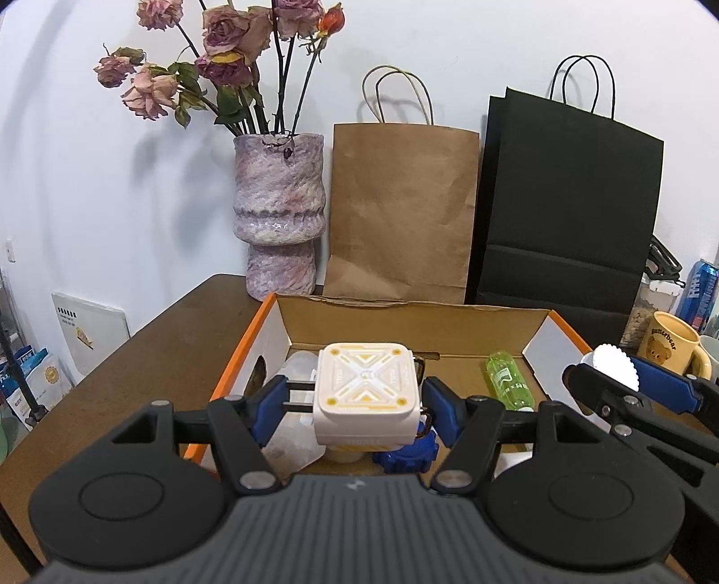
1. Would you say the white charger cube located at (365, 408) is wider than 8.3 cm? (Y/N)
N
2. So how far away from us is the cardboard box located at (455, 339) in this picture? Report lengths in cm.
Roughly 38.0 cm.
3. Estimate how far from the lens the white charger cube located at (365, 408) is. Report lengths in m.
0.121 m, roughly.
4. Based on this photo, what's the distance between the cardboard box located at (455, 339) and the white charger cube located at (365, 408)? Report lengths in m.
roughly 0.281 m
